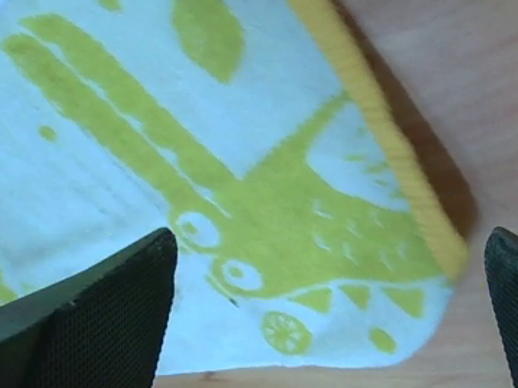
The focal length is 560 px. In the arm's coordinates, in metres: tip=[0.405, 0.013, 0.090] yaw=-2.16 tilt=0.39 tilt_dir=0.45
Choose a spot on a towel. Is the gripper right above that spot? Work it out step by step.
Towel: pixel (160, 72)
Going straight down, the gripper lands at: (398, 108)
Offset right in the image ≈ -0.098 m
Offset up in the image ≈ -0.003 m
Image right, in the arm's axes = (cos(yaw), sin(yaw)) = (cos(-2.16), sin(-2.16)) = (-0.556, -0.831)
Image up, in the arm's axes = (-sin(yaw), cos(yaw)) = (0.831, -0.556)
Move = offset right · image right + offset up · image up = -0.098 · (-0.556, -0.831) + (-0.003) · (0.831, -0.556) = (0.052, 0.083) m
New position = tip + move = (0.405, 0.013) + (0.052, 0.083) = (0.457, 0.096) m
Length of the move = √(0.052² + 0.083²) = 0.098 m
Lined up (within 0.02 m)? 0.098 ≥ 0.02, so no
